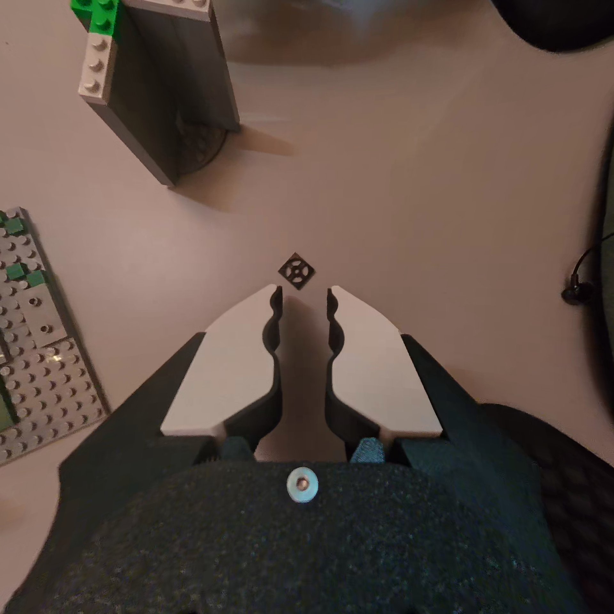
From the lens, the surface at (299, 192) is about 0.162 meters away.
The actual distance between the surface at (382, 385) and the surface at (562, 179) is close to 0.212 meters.
The distance between the camera and the surface at (190, 186) comes out to 0.157 meters.
The vector from the surface at (164, 328) to the surface at (367, 233) has a length of 0.137 meters.
The surface at (19, 408) has a depth from the camera of 0.139 meters.
